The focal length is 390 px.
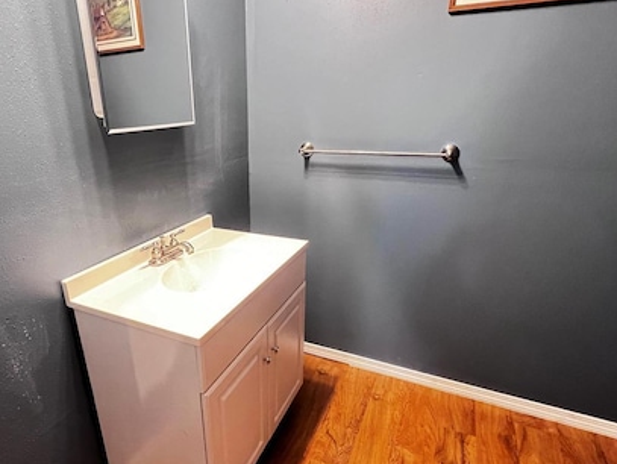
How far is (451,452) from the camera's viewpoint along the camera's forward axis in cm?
156

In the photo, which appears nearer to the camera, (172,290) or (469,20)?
(172,290)

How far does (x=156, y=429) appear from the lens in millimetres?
995

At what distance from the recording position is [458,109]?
5.19 feet

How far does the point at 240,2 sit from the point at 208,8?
239 mm

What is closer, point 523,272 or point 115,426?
point 115,426

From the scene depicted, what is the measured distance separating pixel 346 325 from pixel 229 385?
103 centimetres

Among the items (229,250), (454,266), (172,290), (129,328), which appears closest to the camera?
(129,328)

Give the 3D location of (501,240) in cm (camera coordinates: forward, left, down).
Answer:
(165, -71, 4)

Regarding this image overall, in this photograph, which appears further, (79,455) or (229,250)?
(229,250)

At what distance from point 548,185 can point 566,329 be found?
22.4 inches

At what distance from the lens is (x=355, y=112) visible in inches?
66.4

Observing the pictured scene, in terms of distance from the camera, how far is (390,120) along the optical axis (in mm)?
1656

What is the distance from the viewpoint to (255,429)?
4.07 feet

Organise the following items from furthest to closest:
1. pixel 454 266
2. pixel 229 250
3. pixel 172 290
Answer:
pixel 454 266 > pixel 229 250 > pixel 172 290

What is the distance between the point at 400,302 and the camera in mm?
1847

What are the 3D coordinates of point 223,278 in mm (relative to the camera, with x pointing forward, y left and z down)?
(1254, 292, 156)

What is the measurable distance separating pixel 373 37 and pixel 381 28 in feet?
0.12

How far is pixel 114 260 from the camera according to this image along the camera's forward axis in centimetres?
112

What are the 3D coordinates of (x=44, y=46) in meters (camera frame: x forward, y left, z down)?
(0.86, 0.63, -0.44)

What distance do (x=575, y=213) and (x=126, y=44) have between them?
1592mm

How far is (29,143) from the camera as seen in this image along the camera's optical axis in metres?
0.84

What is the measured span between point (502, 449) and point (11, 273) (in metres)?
1.81
